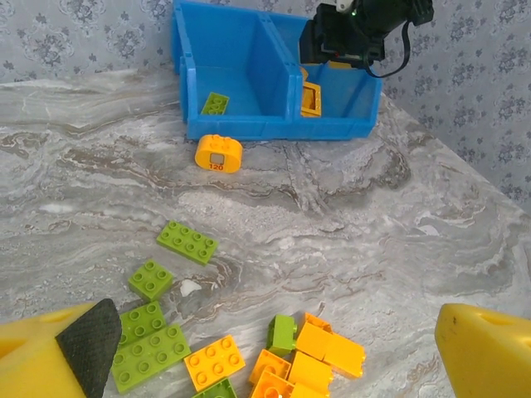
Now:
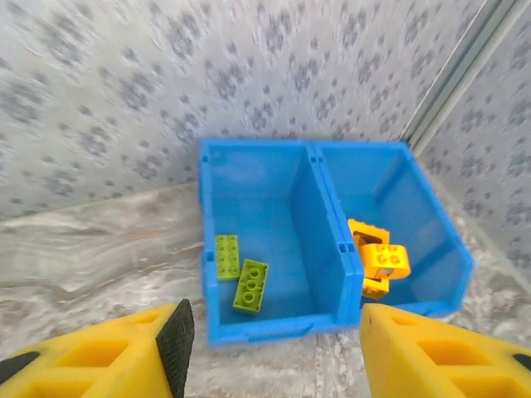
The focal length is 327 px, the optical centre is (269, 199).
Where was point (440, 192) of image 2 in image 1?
hidden
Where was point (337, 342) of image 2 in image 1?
[301, 156]
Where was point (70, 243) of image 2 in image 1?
[68, 98]
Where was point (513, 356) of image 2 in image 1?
on the gripper
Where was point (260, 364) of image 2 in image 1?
[246, 168]
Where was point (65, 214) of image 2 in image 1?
[56, 80]
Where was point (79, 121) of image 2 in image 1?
out of view
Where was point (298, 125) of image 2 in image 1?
hidden
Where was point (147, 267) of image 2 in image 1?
[141, 114]
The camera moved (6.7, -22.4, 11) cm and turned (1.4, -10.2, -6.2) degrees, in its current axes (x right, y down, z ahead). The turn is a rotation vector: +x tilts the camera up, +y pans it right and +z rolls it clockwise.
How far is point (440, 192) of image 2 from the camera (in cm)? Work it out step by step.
Same point in image 1: hidden, so can't triangulate
Depth ≈ 61.1 cm
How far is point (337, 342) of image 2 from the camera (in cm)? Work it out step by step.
Same point in image 1: (301, 156)
Lens distortion: small
Corrected for the turn = (301, 156) rotated by (-1.4, 10.2, 6.2) degrees = (365, 170)
Shift in y = 170 - 342 = -172 px
Pixels from centre = 170 - 199 = -29 px
Depth = (focal length · move down - pixels from centre · move ahead) / shift = (327 · (-22.4) - (-29) · 11) / (-172) = (-7324.8 - (-319)) / (-172) = -7005.8 / (-172) = 40.7 cm
